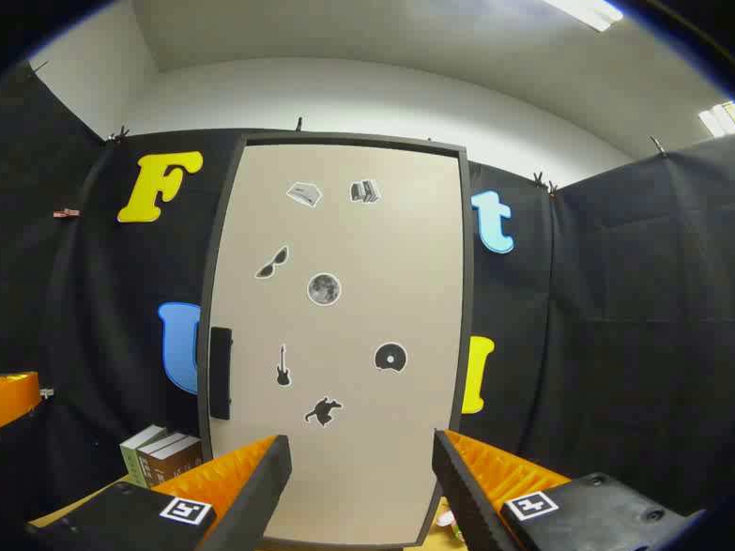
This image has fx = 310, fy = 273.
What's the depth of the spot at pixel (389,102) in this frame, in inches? around 50.8 inches
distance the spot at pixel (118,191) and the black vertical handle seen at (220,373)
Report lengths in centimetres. around 89.8 centimetres
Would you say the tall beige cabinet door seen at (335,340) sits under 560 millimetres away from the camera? yes
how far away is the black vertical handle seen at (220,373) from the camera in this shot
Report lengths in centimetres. around 34.0 centimetres
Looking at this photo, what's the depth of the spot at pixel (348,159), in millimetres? around 451 millimetres
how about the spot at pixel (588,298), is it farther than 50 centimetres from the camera yes
